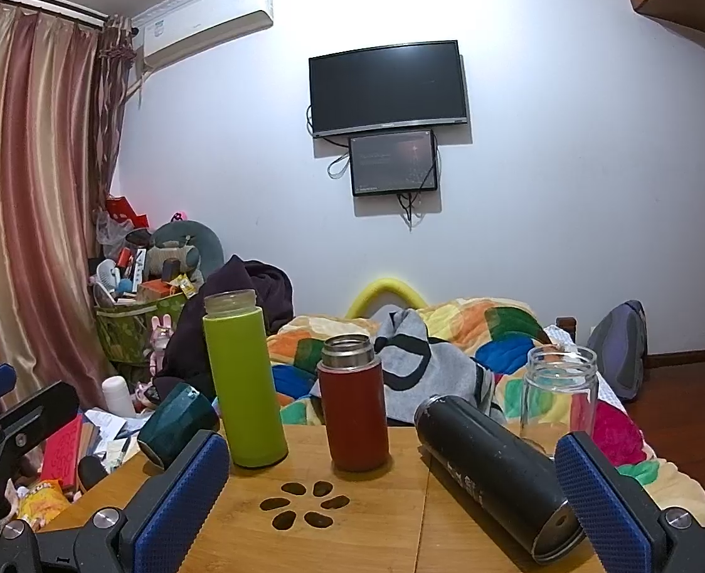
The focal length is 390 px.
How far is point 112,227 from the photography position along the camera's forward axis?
1.974 meters

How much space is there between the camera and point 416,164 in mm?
1724

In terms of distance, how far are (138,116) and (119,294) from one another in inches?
46.04

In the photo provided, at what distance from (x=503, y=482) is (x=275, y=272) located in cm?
112.7

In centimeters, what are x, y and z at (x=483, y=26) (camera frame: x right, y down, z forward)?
(61.4, -133.6, 155.8)

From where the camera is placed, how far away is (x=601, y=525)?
64mm

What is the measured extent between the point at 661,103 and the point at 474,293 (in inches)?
59.95

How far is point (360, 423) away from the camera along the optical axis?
13.51 inches

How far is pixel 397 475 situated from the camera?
0.339 metres

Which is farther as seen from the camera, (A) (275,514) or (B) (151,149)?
(B) (151,149)

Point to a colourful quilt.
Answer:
(461, 337)

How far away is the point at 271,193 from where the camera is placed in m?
1.972

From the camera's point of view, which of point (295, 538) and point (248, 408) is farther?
point (248, 408)

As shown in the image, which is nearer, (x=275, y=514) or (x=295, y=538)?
(x=295, y=538)

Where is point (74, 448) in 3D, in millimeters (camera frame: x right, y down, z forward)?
(-681, 358, 693)

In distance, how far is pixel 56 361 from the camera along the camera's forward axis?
4.880 ft

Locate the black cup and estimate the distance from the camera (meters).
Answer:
(498,476), 0.238 meters

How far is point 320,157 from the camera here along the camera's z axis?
1.881 meters

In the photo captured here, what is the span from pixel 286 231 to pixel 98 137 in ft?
4.496
